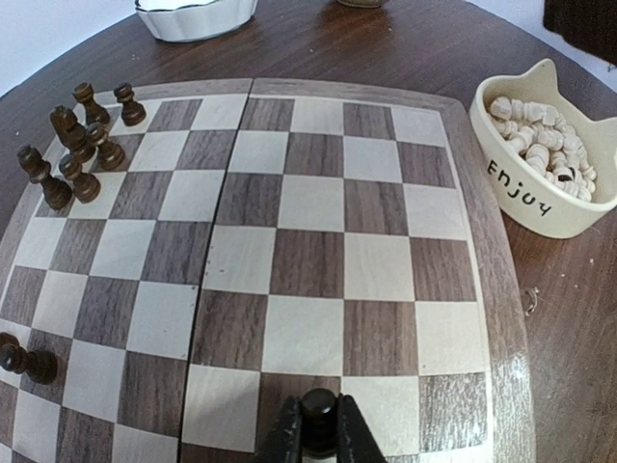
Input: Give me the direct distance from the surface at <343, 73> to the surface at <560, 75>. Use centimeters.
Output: 30.4
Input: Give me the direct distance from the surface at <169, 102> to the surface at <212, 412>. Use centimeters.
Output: 18.1
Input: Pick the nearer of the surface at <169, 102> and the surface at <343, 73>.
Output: surface at <169, 102>
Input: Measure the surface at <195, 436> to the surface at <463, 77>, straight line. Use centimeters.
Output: 32.9
